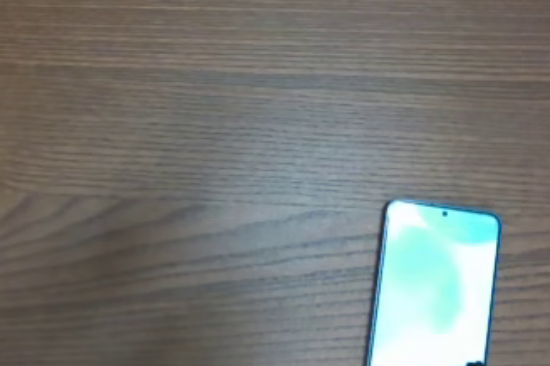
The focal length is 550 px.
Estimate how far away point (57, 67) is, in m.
0.375
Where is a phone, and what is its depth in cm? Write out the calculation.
Position in the image: (436, 274)
Opposite edges: (372, 320), (489, 334)
Size in the image = √((489 - 372)² + (334 - 320)²) = 118 px
Actual size ≈ 7.6 cm
Distance from the camera = focal length × actual size / size in the image = 550 × 7.6 / 118 = 35.4 cm
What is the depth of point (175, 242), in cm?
36.5
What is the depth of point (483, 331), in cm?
35.0
